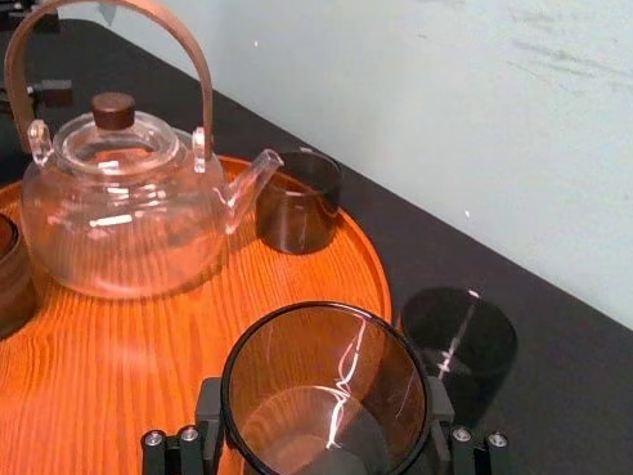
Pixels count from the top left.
closest to cam between the spot at column 85, row 83 and the spot at column 205, row 246?
The spot at column 205, row 246 is the nearer one.
How far back from the lens is the spot at column 472, row 143?
Estimated at 0.429 m.
i need the depth for the spot at column 250, row 17
Somewhere near 0.562 m.
From the viewpoint of this shot, is the spot at column 41, row 192 under 0.16 m away? Return a boolean.
false
How far off is the spot at column 304, row 129 from whoever took this picture?
It's roughly 0.572 m from the lens.
Where along the depth axis is the spot at column 340, row 158, counting from the camera?
It's roughly 0.548 m from the lens.
